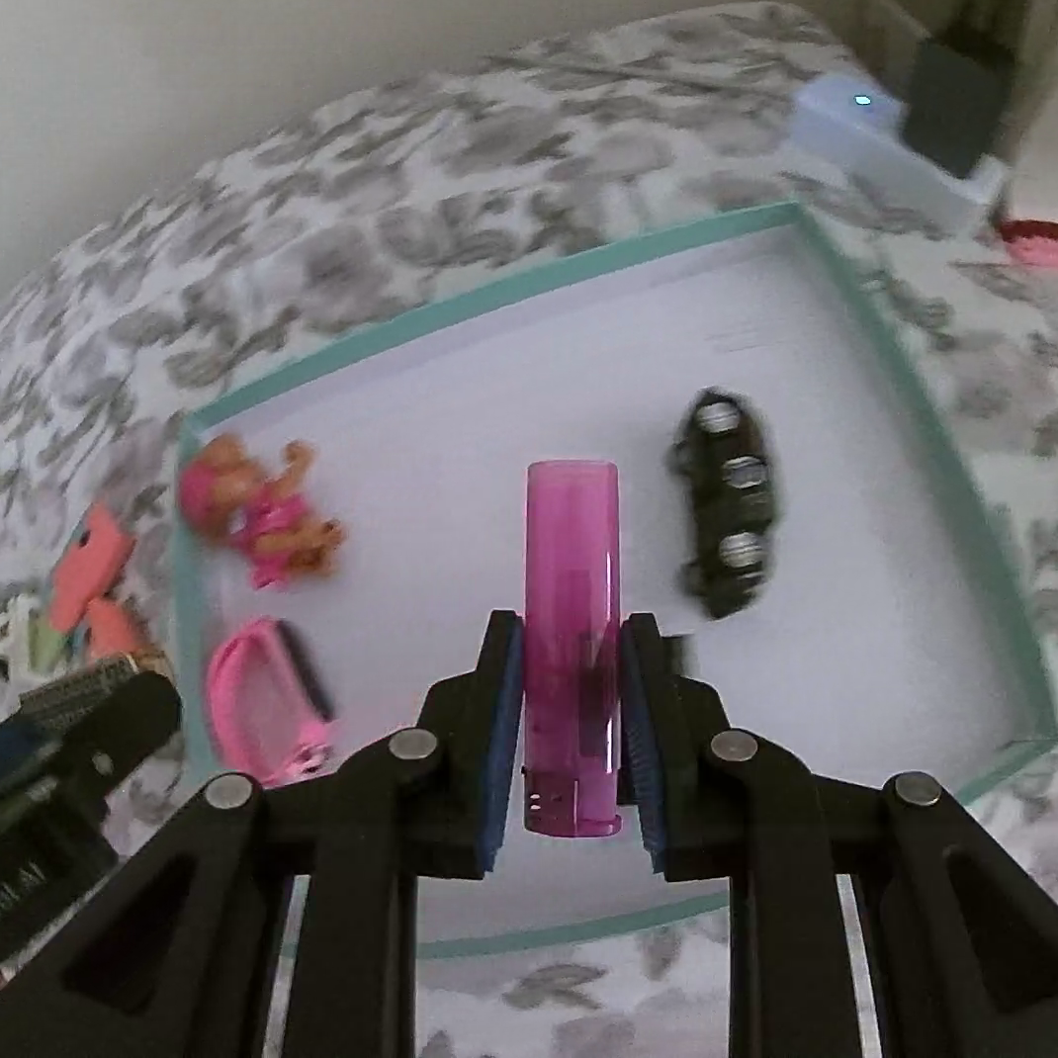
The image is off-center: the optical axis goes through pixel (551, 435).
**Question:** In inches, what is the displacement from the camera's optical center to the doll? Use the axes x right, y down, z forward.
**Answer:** (-4.6, 0.7, 8.4)

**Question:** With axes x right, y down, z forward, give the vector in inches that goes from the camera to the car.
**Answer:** (1.9, 0.4, 7.1)

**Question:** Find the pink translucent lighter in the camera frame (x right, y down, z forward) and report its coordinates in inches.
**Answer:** (0.0, 1.2, 4.7)

